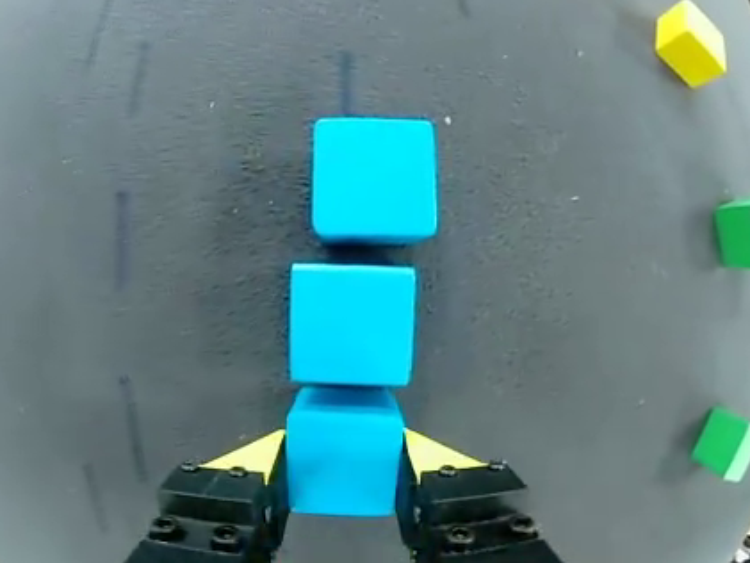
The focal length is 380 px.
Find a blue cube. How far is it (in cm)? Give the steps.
Position in the image: (373, 164)
Edge pixels: (312, 180), (435, 180)
Size in the image = 435 - 312 = 123 px
Actual size ≈ 3.0 cm
Distance from the camera = focal length * actual size / size in the image = 380 * 3.0 / 123 = 9.3 cm
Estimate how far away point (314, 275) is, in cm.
9.0
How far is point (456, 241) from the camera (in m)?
0.117
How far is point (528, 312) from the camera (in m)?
0.118
